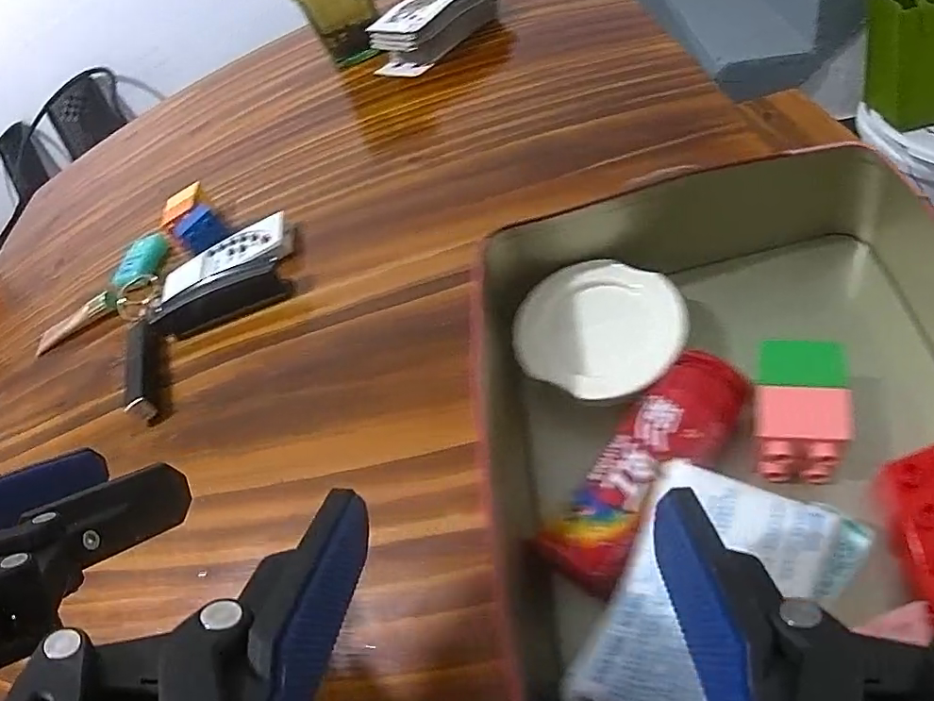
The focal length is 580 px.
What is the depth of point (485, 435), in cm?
17.1
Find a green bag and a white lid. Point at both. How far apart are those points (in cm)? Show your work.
Green bag: pixel (926, 36), depth: about 70.3 cm
White lid: pixel (602, 330), depth: about 22.5 cm
Gap across the image: about 88.0 cm
Depth gap = 70.3 - 22.5 = 47.8 cm
Distance = sqrt(gap across the image^2 + depth gap^2) = sqrt(88.0^2 + 47.8^2) = 100.1 cm
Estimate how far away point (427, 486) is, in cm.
23.3
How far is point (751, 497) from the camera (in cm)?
14.7
